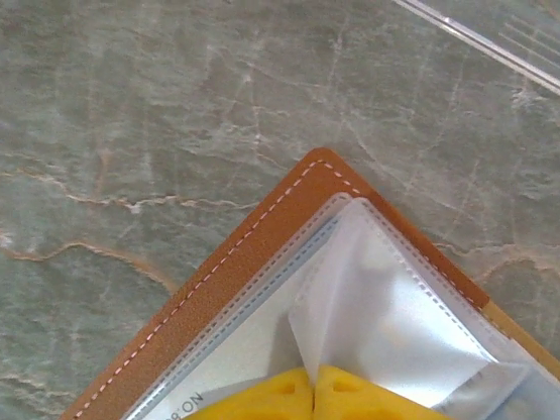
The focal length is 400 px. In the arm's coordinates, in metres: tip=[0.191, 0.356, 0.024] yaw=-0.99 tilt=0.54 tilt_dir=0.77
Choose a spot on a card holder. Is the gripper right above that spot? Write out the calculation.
Card holder: pixel (206, 273)
Where the gripper would land: (321, 377)
Offset right in the picture ≈ -0.030 m
Offset up in the picture ≈ 0.027 m
Picture right, in the arm's axes = (cos(yaw), sin(yaw)) = (cos(-0.99), sin(-0.99)) = (0.549, -0.836)
Picture up, in the arm's axes = (-sin(yaw), cos(yaw)) = (0.836, 0.549)
Move = offset right * picture right + offset up * picture up = -0.030 * (0.549, -0.836) + 0.027 * (0.836, 0.549) = (0.006, 0.040) m
Goal = tip + move = (0.191, 0.356) + (0.006, 0.040) = (0.197, 0.396) m
Length of the move = sqrt(0.006^2 + 0.040^2) = 0.040 m
Lined up (within 0.02 m)? 0.040 >= 0.02, so no
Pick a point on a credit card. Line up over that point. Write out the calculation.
Credit card: pixel (236, 352)
Where the gripper would land: (321, 377)
Offset right in the picture ≈ -0.021 m
Offset up in the picture ≈ 0.007 m
Picture right, in the arm's axes = (cos(yaw), sin(yaw)) = (cos(-0.99), sin(-0.99)) = (0.549, -0.836)
Picture up, in the arm's axes = (-sin(yaw), cos(yaw)) = (0.836, 0.549)
Move = offset right * picture right + offset up * picture up = -0.021 * (0.549, -0.836) + 0.007 * (0.836, 0.549) = (-0.006, 0.021) m
Goal = tip + move = (0.191, 0.356) + (-0.006, 0.021) = (0.185, 0.377) m
Length of the move = sqrt((-0.006)^2 + 0.021^2) = 0.022 m
Lined up before the move (within 0.02 m)? 0.022 >= 0.02, so no
